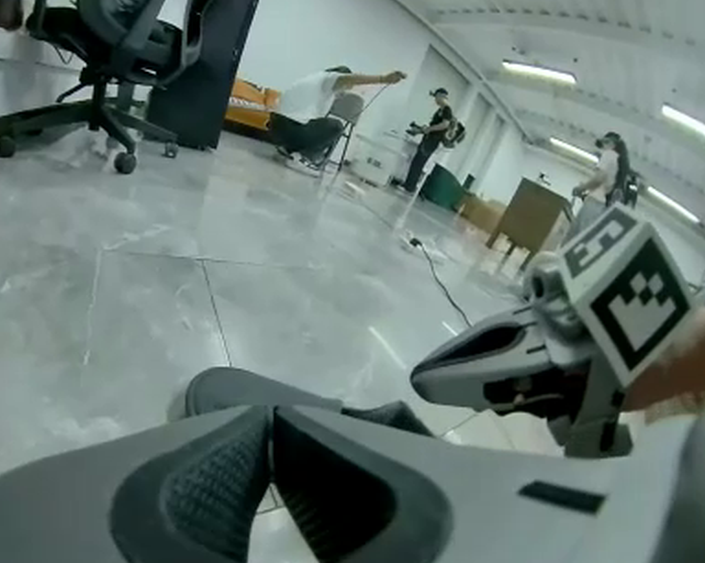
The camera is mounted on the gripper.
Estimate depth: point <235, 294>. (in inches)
16.0 inches
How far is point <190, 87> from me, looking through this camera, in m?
1.005 meters
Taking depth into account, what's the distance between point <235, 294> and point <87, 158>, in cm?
79.1 centimeters
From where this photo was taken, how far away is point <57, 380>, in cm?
15.6 centimeters
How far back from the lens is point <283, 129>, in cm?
168.9 centimeters
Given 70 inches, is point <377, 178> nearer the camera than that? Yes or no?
No
